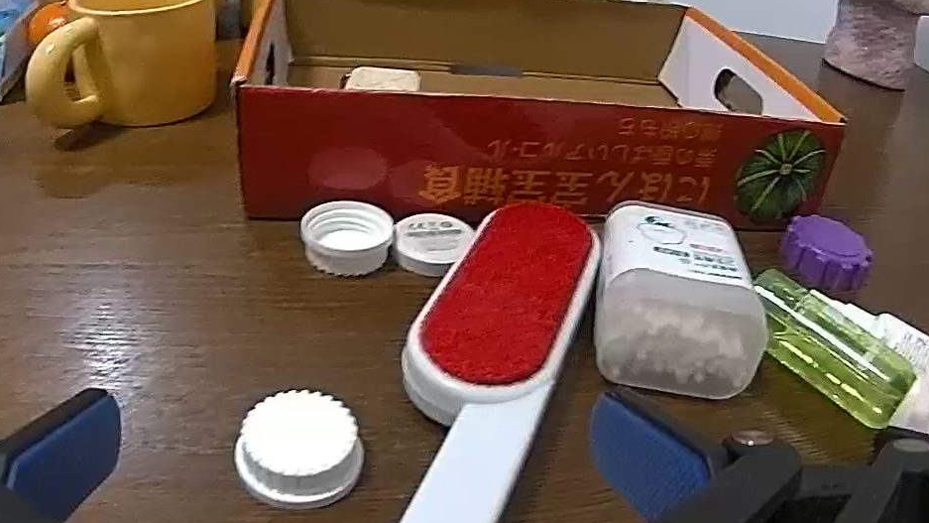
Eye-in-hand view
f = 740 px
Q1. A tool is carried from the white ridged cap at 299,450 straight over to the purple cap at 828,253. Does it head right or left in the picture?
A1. right

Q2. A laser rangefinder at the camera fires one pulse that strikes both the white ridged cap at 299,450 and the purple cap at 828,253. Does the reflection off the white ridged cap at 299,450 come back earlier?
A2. yes

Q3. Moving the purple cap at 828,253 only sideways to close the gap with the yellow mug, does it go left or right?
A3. left

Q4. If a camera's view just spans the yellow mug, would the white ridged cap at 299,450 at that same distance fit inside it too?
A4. yes

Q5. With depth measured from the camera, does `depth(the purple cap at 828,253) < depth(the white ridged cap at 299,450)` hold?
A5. no

